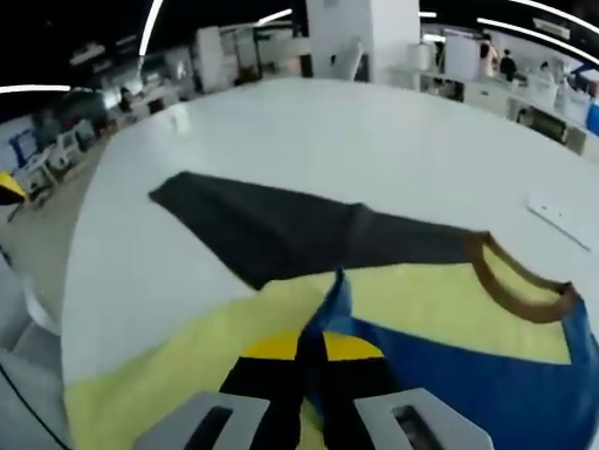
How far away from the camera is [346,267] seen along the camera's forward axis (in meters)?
0.21

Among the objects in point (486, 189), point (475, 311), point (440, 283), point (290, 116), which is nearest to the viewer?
point (475, 311)

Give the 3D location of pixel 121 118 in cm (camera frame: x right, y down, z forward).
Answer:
(-391.2, -227.7, 400.1)

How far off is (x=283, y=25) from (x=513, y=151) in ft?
25.23

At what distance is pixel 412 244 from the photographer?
0.22m

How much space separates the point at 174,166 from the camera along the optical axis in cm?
45.4

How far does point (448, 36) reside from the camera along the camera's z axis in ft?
4.65

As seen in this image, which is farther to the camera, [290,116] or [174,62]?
[174,62]

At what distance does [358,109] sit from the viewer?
2.035 ft

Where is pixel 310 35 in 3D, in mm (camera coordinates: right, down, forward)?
(110, -2455, 2539)

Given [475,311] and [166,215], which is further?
[166,215]

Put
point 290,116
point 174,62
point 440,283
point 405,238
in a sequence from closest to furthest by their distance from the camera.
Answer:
point 440,283 < point 405,238 < point 290,116 < point 174,62

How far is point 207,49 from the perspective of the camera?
4.96 meters

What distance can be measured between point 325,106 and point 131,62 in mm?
6371

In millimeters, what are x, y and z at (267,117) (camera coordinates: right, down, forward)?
(-91, -294, 636)

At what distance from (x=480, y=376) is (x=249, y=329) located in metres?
0.17

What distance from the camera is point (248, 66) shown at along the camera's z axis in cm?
583.2

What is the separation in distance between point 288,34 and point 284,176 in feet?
25.37

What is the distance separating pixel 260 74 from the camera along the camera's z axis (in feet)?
20.05

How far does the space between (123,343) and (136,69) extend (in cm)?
669.9

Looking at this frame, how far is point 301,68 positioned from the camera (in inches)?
121.25

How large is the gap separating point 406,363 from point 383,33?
115.59 inches

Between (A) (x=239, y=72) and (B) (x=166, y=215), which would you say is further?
(A) (x=239, y=72)
